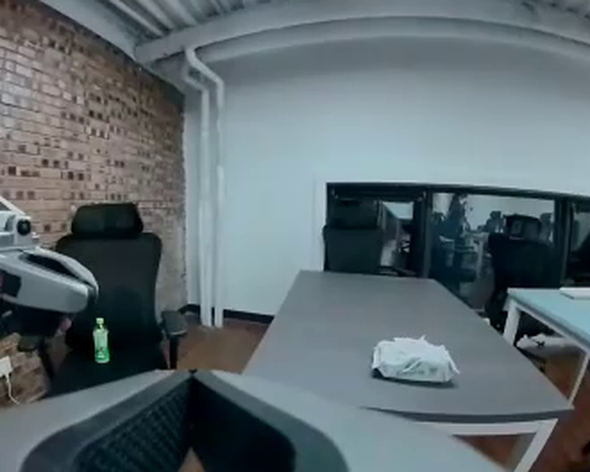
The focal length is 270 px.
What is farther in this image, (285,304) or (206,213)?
(206,213)

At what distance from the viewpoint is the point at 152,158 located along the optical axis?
1900 millimetres

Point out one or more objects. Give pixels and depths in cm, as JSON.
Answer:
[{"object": "pack", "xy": [413, 363], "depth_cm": 59.7}]

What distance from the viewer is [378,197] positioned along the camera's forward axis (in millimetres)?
2416

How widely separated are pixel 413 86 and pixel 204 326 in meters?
2.770

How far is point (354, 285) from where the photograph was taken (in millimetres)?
1404

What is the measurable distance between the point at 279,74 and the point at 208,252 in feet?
5.639

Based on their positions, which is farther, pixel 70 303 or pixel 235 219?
pixel 235 219

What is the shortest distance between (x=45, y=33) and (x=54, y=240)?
117.2 cm

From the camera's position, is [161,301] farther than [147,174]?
Yes

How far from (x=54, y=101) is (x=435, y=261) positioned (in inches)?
119.61

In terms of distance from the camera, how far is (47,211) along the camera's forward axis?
960 millimetres

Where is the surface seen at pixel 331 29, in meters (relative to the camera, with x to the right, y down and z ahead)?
(0.350, -1.413, 1.701)

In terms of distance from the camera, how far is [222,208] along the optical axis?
218.5 cm

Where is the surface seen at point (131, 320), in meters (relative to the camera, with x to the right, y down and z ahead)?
(-0.710, 0.396, 1.020)

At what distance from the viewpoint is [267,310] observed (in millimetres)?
2478

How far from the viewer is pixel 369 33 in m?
1.710

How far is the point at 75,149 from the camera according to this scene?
112.6 centimetres
